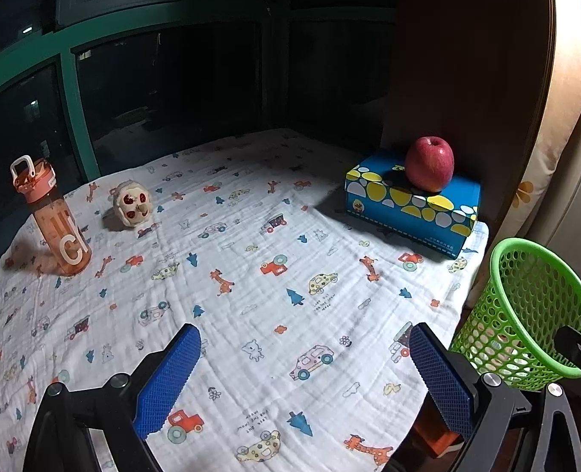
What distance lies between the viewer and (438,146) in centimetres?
33.6

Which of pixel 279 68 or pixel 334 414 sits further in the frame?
pixel 279 68

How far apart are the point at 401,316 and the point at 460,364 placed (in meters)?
0.25

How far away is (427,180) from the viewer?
0.35 m

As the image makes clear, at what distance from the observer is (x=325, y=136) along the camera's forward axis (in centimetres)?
79.6

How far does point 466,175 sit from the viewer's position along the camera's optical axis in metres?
0.42

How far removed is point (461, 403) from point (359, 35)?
0.79 m

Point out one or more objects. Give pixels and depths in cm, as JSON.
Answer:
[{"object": "cartoon-printed white cloth", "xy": [261, 304], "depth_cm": 32.9}]

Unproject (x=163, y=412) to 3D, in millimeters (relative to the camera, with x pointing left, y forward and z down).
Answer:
(45, 68, 60)

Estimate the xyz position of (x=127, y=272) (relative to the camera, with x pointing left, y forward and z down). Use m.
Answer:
(0.269, 0.371, 0.056)

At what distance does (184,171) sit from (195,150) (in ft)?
0.31

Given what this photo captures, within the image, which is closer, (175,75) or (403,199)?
(403,199)

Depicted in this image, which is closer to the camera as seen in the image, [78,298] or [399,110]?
[78,298]

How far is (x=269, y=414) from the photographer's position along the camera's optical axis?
0.718ft

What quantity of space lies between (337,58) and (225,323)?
2.429 ft

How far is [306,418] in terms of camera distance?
0.21m

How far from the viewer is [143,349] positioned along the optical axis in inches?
10.68

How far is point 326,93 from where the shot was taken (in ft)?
2.38
